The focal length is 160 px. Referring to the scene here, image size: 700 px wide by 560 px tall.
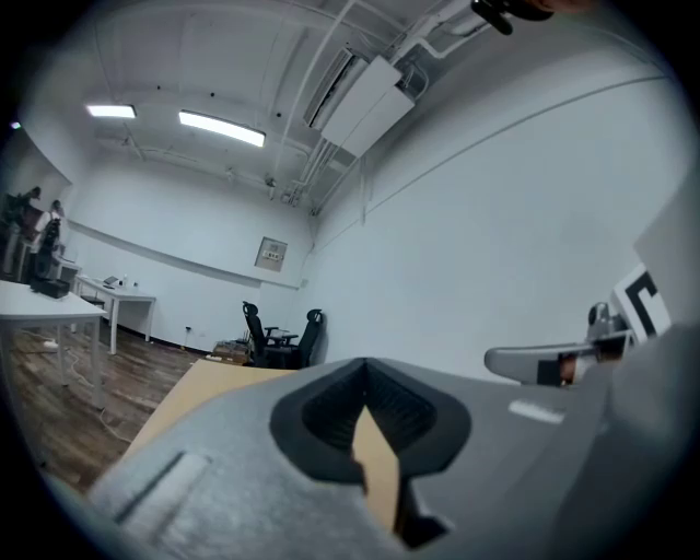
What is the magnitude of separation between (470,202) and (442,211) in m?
0.165

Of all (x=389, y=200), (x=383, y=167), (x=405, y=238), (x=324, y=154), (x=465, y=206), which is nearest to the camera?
(x=465, y=206)

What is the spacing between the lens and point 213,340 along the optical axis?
2009 mm

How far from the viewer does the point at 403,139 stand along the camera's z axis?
1.314m

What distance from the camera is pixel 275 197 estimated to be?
2.651m

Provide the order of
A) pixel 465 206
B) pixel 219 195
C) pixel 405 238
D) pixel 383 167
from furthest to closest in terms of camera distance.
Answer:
1. pixel 219 195
2. pixel 383 167
3. pixel 405 238
4. pixel 465 206

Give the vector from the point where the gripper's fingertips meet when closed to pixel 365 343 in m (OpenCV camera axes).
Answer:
(0.060, 0.402, 0.971)

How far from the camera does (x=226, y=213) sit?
86.77 inches

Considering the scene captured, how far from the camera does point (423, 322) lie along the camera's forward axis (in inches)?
29.79

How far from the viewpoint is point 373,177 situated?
1.633 meters

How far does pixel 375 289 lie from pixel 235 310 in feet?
7.760

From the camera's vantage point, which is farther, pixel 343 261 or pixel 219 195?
pixel 219 195

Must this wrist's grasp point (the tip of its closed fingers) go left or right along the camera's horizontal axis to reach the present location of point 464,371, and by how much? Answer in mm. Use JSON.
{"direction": "right", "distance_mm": 408}

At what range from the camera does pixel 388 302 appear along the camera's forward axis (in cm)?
100.3

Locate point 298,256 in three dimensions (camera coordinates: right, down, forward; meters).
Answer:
(-1.019, -0.370, 2.807)

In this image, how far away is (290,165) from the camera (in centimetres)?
215.0

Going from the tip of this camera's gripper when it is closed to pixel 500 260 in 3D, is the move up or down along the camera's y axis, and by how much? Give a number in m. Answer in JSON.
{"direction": "up", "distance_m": 0.118}

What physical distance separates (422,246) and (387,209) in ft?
1.783

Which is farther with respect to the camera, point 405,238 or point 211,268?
point 211,268

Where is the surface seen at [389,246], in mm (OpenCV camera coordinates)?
(237, -215, 1127)

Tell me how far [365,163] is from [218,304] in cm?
287.5

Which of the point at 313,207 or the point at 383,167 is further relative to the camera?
the point at 313,207

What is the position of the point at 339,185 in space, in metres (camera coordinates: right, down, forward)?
(-0.240, -1.354, 2.238)

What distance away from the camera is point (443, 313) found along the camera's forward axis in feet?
2.240

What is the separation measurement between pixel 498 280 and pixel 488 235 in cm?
20.1

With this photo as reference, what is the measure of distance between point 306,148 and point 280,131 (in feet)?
1.344

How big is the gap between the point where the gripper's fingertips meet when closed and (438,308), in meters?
0.711
